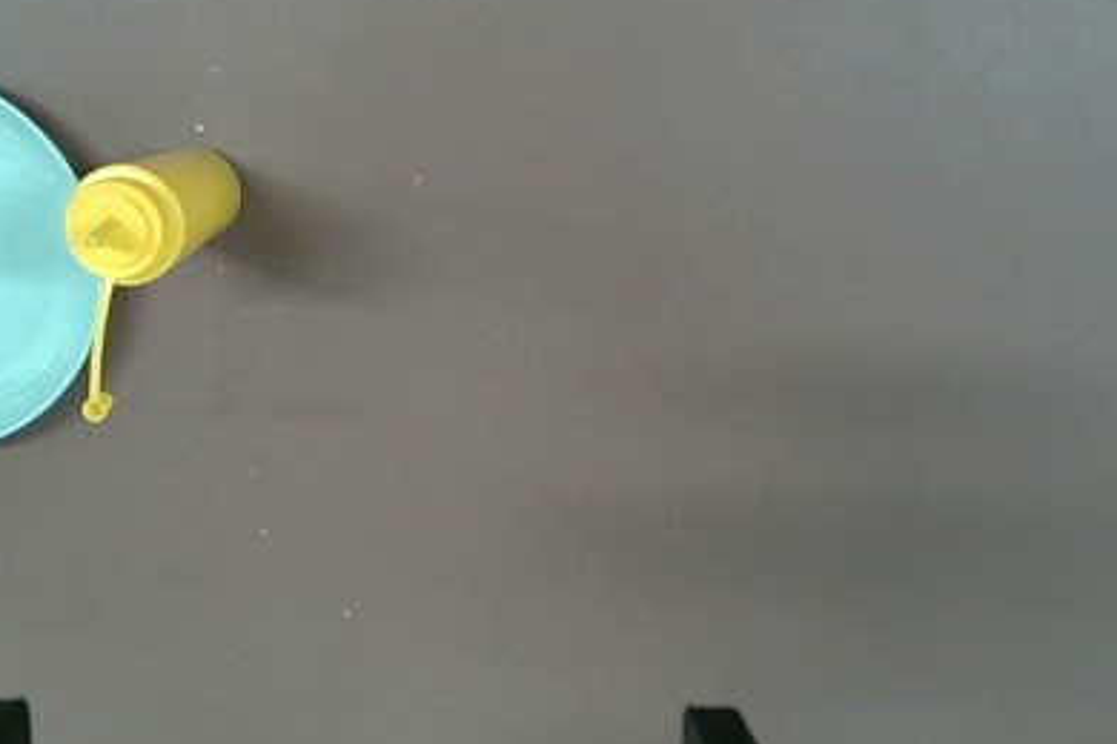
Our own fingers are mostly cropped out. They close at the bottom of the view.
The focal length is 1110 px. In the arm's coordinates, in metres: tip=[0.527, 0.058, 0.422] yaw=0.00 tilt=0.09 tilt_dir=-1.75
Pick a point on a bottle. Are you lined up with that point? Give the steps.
Bottle: at (153, 218)
Spot straight below the gripper: (423, 282)
Offset right in the image ≈ -0.099 m
Offset up in the image ≈ 0.049 m
Image right, in the arm's axes = (cos(yaw), sin(yaw)) = (cos(0.00), sin(0.00)) = (1.000, 0.000)
Image up, in the arm's axes = (-sin(yaw), cos(yaw)) = (0.000, 1.000)
Move = offset right · image right + offset up · image up = -0.099 · (1.000, 0.000) + 0.049 · (0.000, 1.000) = (-0.099, 0.049) m
New position = tip + move = (0.527, 0.058) + (-0.099, 0.049) = (0.428, 0.107) m
Length of the move = √((-0.099)² + 0.049²) = 0.110 m
Lined up (within 0.02 m)? 0.110 ≥ 0.02, so no
